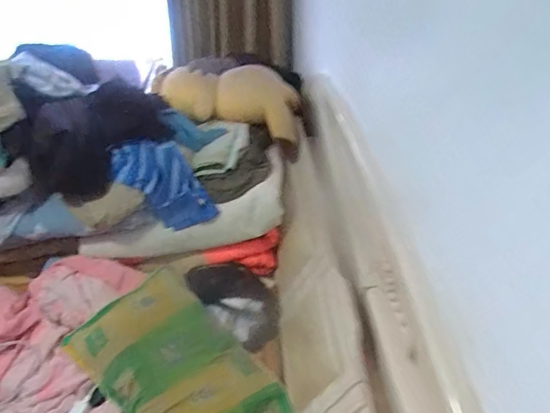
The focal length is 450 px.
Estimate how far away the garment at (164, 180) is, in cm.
144.9
